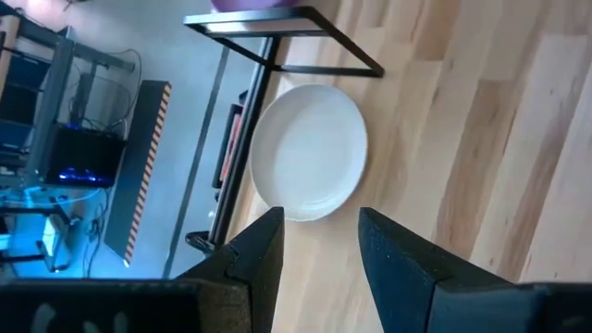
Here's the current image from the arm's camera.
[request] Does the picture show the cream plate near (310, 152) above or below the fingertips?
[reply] Above.
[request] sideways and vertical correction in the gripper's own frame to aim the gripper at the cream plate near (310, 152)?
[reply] Right 0.7 centimeters and down 7.6 centimeters.
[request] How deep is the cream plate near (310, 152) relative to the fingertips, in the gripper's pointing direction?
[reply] Around 33.9 centimeters.
